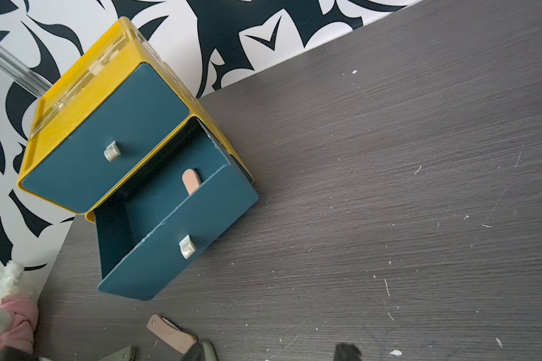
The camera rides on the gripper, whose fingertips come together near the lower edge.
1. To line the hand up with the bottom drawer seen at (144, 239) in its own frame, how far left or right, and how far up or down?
Left 139 mm; down 74 mm.
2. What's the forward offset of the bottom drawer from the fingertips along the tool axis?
174 mm.
